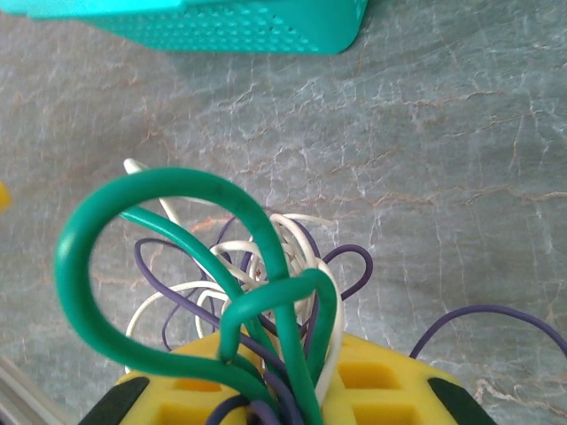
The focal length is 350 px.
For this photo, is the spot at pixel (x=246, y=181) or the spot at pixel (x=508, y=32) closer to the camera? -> the spot at pixel (x=508, y=32)
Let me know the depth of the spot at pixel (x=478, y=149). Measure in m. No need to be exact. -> 0.17m
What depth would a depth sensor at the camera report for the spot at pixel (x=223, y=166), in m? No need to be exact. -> 0.25m
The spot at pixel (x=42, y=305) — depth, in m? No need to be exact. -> 0.33m
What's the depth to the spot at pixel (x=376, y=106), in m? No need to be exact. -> 0.20m
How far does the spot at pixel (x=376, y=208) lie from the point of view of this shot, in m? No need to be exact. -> 0.19m
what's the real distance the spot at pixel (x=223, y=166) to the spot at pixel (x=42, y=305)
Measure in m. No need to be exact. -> 0.24m
